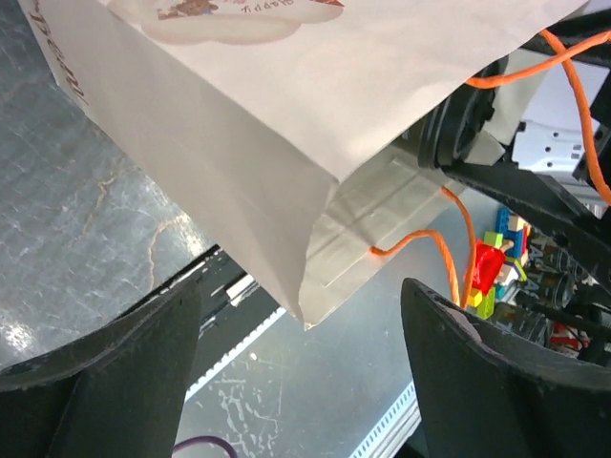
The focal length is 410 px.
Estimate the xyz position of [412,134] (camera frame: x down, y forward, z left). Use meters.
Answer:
(-0.054, 0.234, -0.061)

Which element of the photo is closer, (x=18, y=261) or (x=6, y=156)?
(x=6, y=156)

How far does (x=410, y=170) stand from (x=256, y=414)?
39.5 cm

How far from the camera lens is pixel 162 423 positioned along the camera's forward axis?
106 millimetres

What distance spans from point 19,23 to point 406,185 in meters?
0.294

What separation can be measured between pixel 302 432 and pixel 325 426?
46mm

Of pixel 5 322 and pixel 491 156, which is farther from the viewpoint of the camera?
pixel 5 322

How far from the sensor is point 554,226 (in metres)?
0.230

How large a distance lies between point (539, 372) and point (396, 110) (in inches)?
3.19

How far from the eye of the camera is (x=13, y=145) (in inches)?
11.94

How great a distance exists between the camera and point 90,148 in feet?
1.106

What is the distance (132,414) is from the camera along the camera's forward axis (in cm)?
8.7

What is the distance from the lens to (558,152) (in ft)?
1.547

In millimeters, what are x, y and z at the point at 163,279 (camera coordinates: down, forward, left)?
(49, 405, 139)

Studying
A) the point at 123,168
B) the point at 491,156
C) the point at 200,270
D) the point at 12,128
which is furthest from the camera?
the point at 200,270

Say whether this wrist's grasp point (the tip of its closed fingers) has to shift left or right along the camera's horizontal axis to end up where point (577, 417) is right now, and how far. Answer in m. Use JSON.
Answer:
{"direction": "right", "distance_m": 0.037}

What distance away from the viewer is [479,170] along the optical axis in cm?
25.6

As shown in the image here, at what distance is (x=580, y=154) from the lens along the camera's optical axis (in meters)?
0.466

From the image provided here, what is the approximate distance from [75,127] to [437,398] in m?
0.334

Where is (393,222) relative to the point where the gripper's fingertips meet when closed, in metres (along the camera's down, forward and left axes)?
(-0.023, 0.108, -0.057)

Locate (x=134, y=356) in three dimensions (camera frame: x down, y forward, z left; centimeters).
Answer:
(2.7, 8.8, 3.7)

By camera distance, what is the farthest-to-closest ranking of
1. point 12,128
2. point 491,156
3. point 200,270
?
point 200,270 → point 12,128 → point 491,156

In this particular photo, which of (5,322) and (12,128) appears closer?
(12,128)

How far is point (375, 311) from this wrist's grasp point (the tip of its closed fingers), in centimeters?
51.6

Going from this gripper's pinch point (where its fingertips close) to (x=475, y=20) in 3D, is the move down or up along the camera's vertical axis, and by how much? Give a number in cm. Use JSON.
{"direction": "up", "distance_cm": 9.6}

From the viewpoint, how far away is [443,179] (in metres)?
0.273
